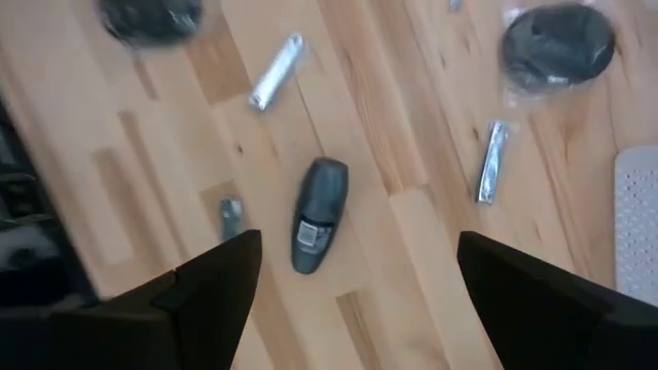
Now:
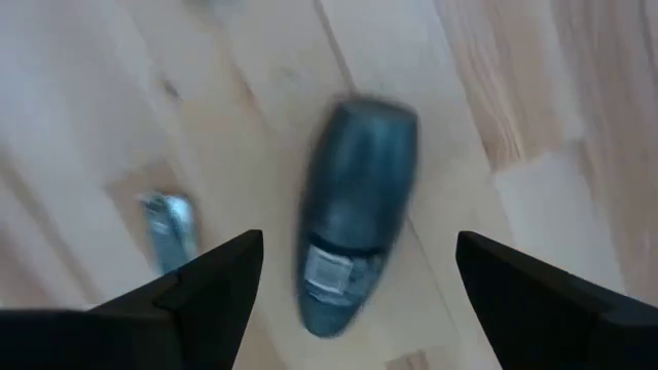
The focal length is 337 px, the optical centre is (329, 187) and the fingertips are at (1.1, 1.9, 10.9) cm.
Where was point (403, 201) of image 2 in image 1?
[343, 202]
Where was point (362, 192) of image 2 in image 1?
[322, 196]
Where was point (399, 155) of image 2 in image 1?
[340, 184]
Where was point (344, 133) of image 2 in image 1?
[317, 173]
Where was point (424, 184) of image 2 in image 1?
[354, 197]
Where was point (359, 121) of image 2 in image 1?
[323, 168]
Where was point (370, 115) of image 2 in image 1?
[327, 165]
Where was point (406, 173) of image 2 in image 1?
[344, 191]
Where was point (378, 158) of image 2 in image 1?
[331, 185]
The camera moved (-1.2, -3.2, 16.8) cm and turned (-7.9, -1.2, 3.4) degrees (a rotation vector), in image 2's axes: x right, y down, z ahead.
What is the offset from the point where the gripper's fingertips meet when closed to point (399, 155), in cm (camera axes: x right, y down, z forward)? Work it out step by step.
Match in image 1: (340, 184)
Lens distortion: small
Corrected for the turn = (340, 184) rotated by (7.9, 1.2, -3.4) degrees = (346, 136)
Parallax in x = 346 - 399 = -53 px
Pixels from centre = 346 - 329 = 17 px
Depth = (focal length · move right - pixels from centre · move ahead) / parallax = (337 · (-1.2) - 17 · 16.8) / (-53) = (-404.4 - 285.6) / (-53) = -690 / (-53) = 13.0 cm
Right of the camera = (x - centre x) · depth / focal length = (399 - 329) · 13.0 / 337 = 2.7 cm
Down from the camera = (y - centre y) · depth / focal length = (155 - 187) · 13.0 / 337 = -1.2 cm
From the fingertips = (right, down, depth) - fingertips = (2.7, -1.2, 13.0) - (1.1, 1.9, 10.9) = (1.6, -3.1, 2.1) cm
If I closed now, would that point be between the fingertips? no
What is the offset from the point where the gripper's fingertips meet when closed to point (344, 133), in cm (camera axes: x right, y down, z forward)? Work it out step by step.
Match in image 1: (317, 173)
Lens distortion: small
Corrected for the turn = (317, 173) rotated by (7.9, 1.2, -3.4) degrees = (322, 126)
Parallax in x = 322 - 344 = -22 px
Pixels from centre = 322 - 329 = -7 px
Depth = (focal length · move right - pixels from centre · move ahead) / parallax = (337 · (-1.2) - (-7) · 16.8) / (-22) = (-404.4 - (-117.6)) / (-22) = -286.8 / (-22) = 13.0 cm
Right of the camera = (x - centre x) · depth / focal length = (344 - 329) · 13.0 / 337 = 0.6 cm
Down from the camera = (y - centre y) · depth / focal length = (133 - 187) · 13.0 / 337 = -2.1 cm
From the fingertips = (right, down, depth) - fingertips = (0.6, -2.1, 13.0) - (1.1, 1.9, 10.9) = (-0.5, -4.0, 2.1) cm
If I closed now, would that point be between the fingertips? no
